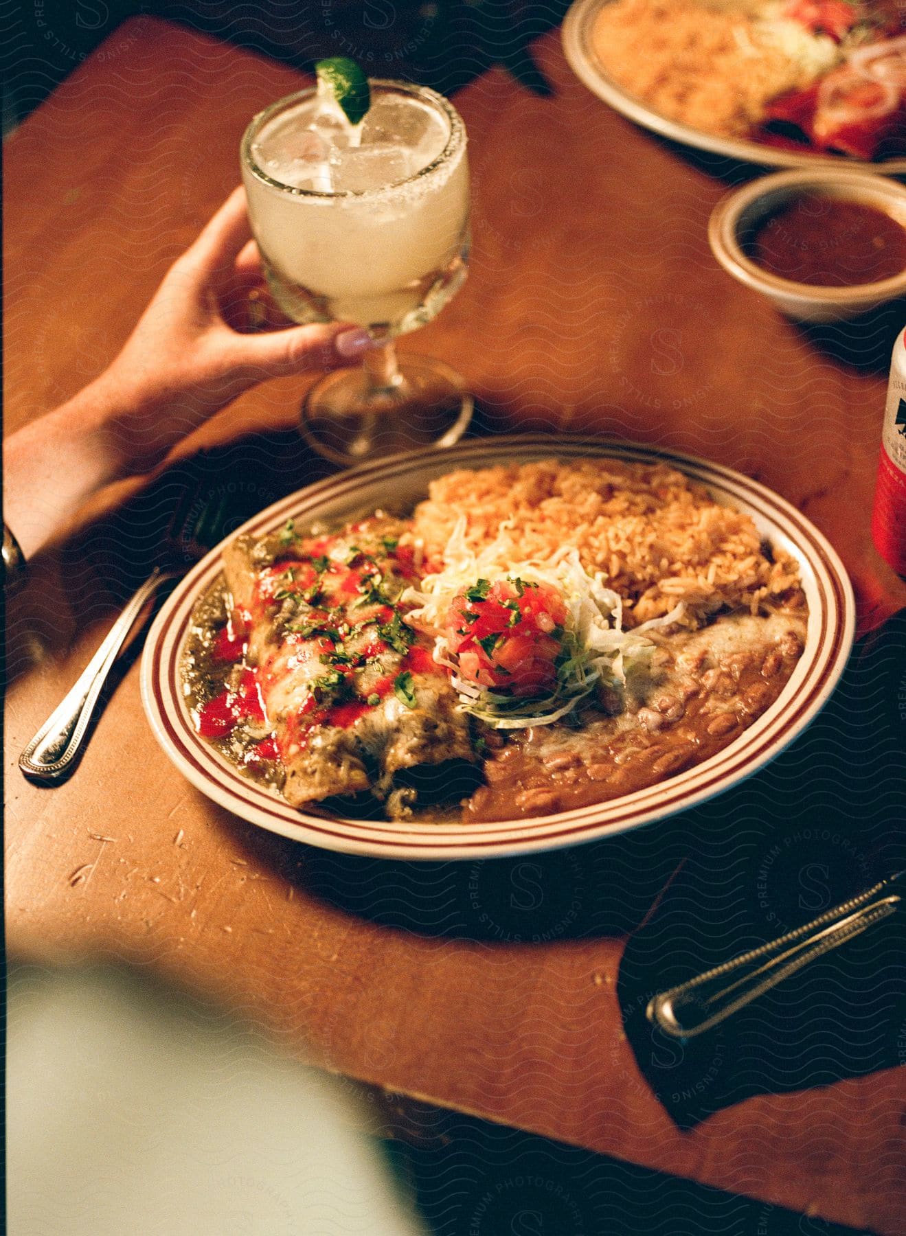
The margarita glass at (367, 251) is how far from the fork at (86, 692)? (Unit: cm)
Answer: 23.7
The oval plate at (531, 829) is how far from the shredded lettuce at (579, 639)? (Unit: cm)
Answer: 9.2
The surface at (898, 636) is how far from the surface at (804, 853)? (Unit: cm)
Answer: 11.1
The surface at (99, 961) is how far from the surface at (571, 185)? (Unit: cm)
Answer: 52.0
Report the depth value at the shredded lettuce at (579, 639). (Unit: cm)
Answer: 66.3
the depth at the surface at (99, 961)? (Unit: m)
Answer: 0.635
